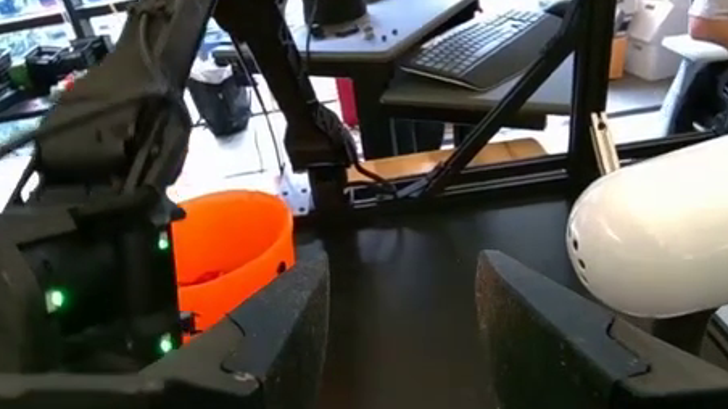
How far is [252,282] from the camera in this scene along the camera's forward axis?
462 mm

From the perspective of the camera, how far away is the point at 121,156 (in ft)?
0.894

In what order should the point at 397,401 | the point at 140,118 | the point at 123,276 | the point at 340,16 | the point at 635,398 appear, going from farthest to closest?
the point at 340,16 > the point at 397,401 > the point at 140,118 > the point at 123,276 > the point at 635,398

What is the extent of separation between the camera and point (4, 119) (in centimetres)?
179.9

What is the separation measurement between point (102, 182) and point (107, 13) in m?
3.470

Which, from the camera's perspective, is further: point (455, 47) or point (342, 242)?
point (455, 47)

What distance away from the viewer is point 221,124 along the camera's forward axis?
3240 mm

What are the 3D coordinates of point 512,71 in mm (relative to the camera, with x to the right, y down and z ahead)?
(274, -246, 966)

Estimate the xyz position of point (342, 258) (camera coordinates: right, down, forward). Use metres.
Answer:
(-0.029, 0.069, 0.674)

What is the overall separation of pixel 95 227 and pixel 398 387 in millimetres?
334

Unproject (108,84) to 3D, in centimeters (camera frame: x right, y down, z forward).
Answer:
(-14.7, -6.9, 29.2)

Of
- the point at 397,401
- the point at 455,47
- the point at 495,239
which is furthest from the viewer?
the point at 455,47

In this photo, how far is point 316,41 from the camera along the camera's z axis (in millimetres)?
1040

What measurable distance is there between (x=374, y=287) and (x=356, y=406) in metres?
0.163

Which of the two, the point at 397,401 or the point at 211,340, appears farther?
the point at 397,401

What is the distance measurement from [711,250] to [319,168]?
22.63 inches

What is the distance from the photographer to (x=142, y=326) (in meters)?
0.265

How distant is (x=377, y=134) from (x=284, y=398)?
0.968 metres

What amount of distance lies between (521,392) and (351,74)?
36.37 inches

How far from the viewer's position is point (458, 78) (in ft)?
3.057

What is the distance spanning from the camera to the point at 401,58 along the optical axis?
999 millimetres

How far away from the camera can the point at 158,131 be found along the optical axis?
0.921ft

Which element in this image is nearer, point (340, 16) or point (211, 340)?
point (211, 340)
